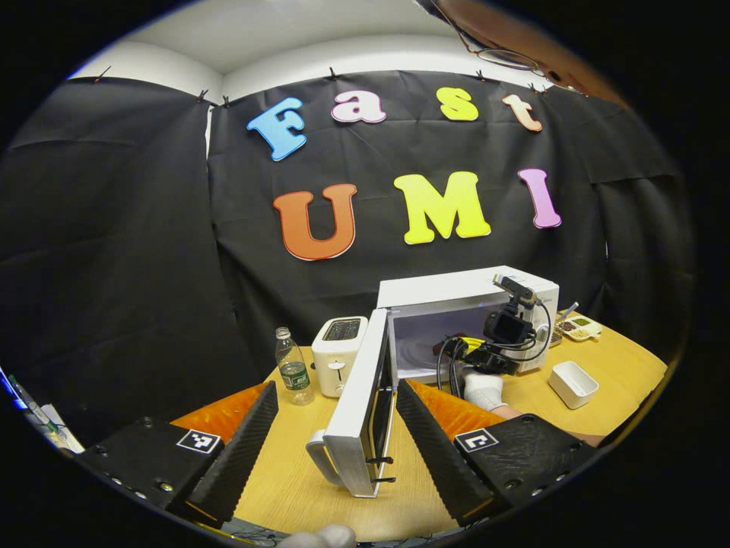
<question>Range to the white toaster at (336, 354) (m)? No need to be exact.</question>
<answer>0.46 m</answer>
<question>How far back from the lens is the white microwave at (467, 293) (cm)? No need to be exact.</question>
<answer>46 cm</answer>
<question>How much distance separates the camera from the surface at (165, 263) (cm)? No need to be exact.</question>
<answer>58 cm</answer>
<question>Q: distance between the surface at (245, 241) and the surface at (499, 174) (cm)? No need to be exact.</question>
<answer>103 cm</answer>
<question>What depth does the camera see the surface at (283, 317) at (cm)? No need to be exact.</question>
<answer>85 cm</answer>
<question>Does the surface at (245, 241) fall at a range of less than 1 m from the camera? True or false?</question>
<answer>true</answer>
